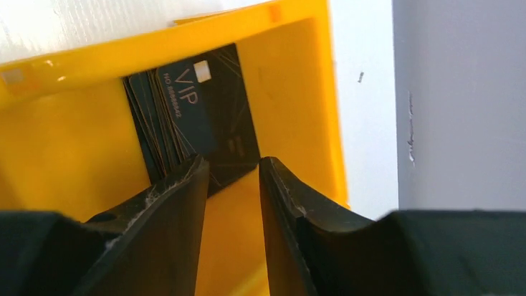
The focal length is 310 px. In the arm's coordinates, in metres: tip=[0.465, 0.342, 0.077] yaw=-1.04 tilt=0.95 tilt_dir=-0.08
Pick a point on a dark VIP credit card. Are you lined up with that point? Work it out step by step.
Dark VIP credit card: pixel (190, 112)
Going straight down, the gripper lands at: (181, 143)
Error right in the image ≈ 0.006 m
Error up in the image ≈ 0.018 m
Image right, in the arm's axes = (cos(yaw), sin(yaw)) = (cos(-1.04), sin(-1.04)) = (0.506, -0.862)
Image up, in the arm's axes = (-sin(yaw), cos(yaw)) = (0.862, 0.506)
Move = error right · image right + error up · image up = 0.006 · (0.506, -0.862) + 0.018 · (0.862, 0.506) = (0.019, 0.004) m
Target = tip + move = (0.465, 0.342) + (0.019, 0.004) = (0.484, 0.346) m
Distance to move = √(0.019² + 0.004²) = 0.019 m
Lined up (within 0.02 m)? 0.019 < 0.02, so yes
